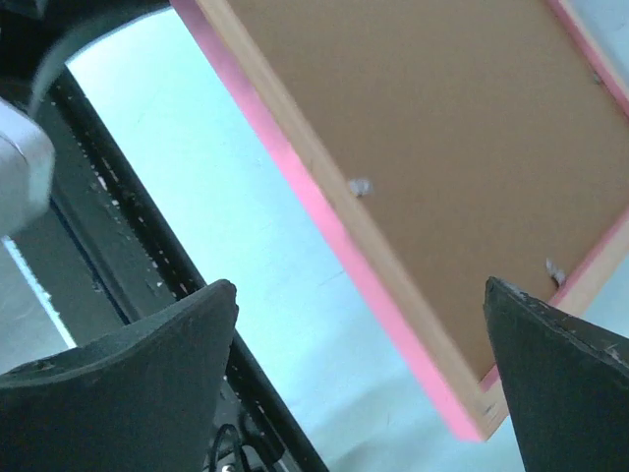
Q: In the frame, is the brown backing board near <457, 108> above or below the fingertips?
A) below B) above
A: B
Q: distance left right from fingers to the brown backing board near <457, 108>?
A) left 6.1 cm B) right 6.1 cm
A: B
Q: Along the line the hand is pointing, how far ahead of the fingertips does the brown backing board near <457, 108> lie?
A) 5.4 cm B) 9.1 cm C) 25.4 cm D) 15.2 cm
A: D
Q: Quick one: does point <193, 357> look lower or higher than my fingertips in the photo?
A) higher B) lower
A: B
